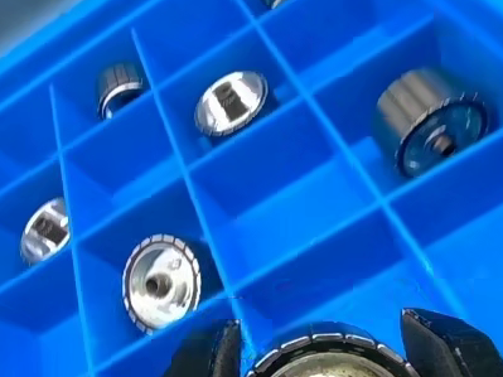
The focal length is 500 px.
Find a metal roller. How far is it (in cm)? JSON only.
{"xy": [427, 119], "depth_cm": 15.3}
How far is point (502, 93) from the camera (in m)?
0.151
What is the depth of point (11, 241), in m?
0.221
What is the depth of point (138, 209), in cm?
18.5
